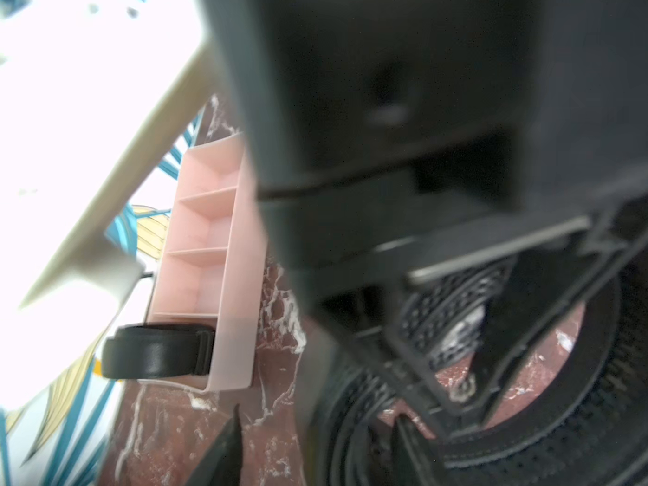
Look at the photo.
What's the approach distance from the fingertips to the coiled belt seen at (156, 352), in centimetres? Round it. 16 cm
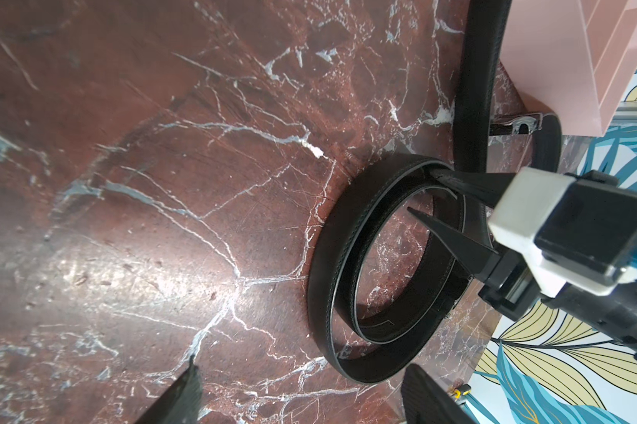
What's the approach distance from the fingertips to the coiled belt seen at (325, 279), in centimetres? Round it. 10 cm
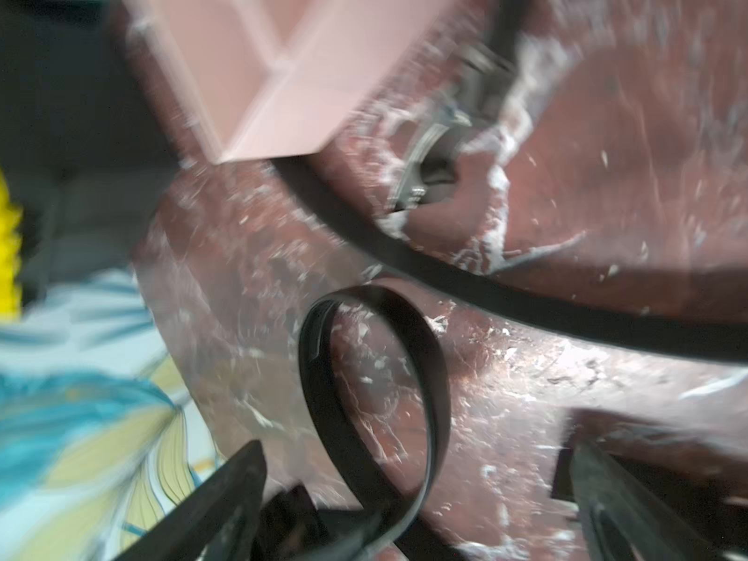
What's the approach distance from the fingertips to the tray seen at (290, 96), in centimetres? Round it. 11 cm
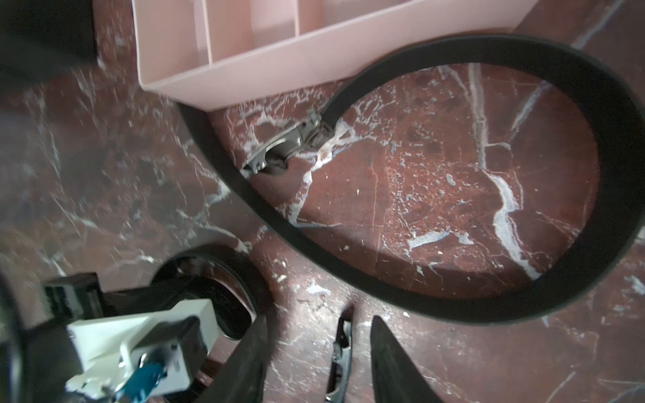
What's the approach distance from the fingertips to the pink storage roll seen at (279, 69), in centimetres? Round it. 14 cm
